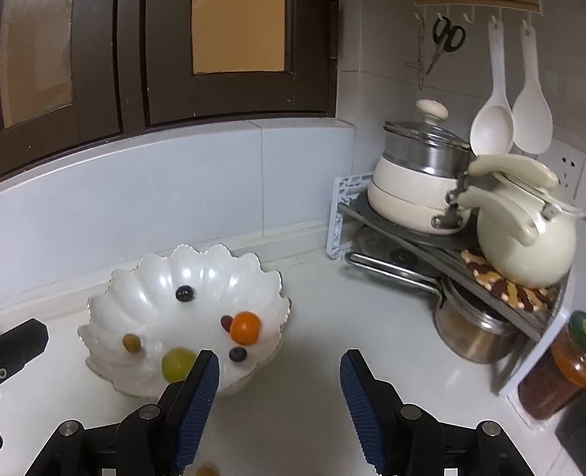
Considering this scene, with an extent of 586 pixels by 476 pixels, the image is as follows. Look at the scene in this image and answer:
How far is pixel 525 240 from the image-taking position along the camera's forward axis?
0.221 metres

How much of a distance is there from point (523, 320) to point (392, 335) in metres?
0.201

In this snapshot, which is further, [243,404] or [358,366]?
[243,404]

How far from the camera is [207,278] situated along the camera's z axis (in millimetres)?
453

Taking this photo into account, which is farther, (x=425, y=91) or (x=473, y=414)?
(x=425, y=91)

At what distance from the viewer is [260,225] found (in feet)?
1.739

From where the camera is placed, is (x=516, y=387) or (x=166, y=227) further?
(x=166, y=227)

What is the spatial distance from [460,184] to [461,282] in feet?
0.461

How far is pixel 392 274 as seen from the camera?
1.373 ft

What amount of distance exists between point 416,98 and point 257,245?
46.8cm

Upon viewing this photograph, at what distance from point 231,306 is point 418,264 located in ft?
1.131

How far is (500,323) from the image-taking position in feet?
0.960

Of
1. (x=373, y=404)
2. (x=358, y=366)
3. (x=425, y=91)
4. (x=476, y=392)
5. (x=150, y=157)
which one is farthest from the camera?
(x=425, y=91)

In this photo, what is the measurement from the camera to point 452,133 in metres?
0.369

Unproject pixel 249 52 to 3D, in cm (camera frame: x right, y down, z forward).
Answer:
(-7.3, -34.2, 44.7)

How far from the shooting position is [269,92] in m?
0.485

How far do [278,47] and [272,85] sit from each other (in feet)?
0.278

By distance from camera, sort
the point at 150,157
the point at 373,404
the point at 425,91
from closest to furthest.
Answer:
the point at 373,404 → the point at 150,157 → the point at 425,91

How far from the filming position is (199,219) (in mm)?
469

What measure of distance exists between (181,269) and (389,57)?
1.818ft

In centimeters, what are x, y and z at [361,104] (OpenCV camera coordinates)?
(13.1, -25.7, 50.2)

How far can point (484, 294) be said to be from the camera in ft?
0.959

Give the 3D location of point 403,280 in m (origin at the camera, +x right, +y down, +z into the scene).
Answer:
(0.168, 0.060, 0.414)
